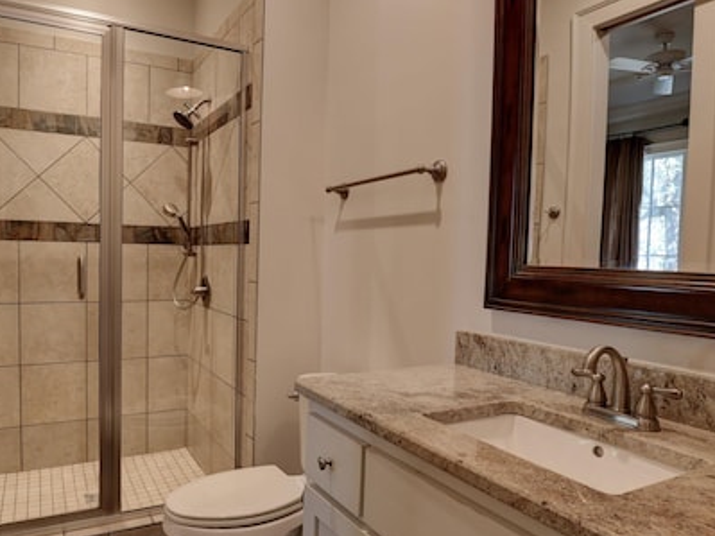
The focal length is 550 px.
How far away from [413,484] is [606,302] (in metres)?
0.61

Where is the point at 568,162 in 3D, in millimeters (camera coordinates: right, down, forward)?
(502, -253, 1382)

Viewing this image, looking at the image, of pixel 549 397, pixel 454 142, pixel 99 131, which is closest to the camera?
pixel 549 397

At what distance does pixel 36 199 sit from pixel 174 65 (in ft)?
2.81

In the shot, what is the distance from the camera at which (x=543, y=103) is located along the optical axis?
143 centimetres

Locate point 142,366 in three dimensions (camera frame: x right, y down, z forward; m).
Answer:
(-1.01, 0.46, 2.44)

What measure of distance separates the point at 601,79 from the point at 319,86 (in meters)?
1.27

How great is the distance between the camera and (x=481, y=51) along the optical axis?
1595 millimetres

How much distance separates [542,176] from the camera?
1432 millimetres

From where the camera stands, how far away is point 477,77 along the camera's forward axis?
5.26ft

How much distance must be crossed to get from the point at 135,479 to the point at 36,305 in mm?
905

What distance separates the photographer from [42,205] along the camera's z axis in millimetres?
2262

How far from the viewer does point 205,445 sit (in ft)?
8.48

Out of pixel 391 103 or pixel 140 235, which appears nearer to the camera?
pixel 391 103

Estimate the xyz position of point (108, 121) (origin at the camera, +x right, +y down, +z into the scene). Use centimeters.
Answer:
(-103, -61, 217)

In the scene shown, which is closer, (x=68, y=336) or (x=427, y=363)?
(x=427, y=363)

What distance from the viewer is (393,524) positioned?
1016mm

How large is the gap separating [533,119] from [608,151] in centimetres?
22

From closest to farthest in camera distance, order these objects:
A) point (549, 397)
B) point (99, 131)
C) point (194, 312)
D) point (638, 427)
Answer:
point (638, 427) < point (549, 397) < point (99, 131) < point (194, 312)

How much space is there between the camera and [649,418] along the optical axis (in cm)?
107

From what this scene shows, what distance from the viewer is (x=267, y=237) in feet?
7.31

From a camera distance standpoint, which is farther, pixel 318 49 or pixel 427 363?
pixel 318 49

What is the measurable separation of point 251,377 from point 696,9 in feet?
5.94
